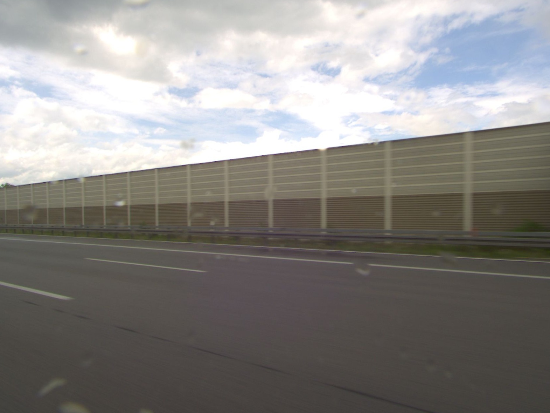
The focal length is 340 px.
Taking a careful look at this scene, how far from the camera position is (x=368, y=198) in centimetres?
2038

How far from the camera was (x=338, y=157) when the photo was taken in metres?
21.5

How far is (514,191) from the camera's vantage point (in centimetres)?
1682

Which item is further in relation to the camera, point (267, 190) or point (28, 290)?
point (267, 190)

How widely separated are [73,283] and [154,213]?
23432mm

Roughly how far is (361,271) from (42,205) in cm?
4521

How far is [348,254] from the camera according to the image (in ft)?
47.4

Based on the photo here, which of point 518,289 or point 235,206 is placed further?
point 235,206

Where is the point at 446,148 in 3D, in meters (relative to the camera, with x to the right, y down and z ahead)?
(9.07, -2.94, 18.39)

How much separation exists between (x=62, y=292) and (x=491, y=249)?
16.8m

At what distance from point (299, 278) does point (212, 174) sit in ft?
64.5

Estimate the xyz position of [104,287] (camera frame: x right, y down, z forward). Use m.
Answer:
(-3.69, 1.69, 7.35)

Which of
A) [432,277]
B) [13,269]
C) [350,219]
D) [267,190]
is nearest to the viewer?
[432,277]

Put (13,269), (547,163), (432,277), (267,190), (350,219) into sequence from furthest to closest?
(267,190) → (350,219) → (547,163) → (13,269) → (432,277)

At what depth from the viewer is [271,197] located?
23973 mm

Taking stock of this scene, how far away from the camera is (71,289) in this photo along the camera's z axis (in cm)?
714

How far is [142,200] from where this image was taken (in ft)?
104

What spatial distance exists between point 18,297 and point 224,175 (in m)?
20.5

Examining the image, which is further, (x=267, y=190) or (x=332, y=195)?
(x=267, y=190)

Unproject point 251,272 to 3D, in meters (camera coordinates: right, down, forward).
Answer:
(-0.66, 1.78, 9.60)

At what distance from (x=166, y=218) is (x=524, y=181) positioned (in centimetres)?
2512

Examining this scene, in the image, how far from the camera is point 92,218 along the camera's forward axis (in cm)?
3583

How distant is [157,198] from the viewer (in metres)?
30.4
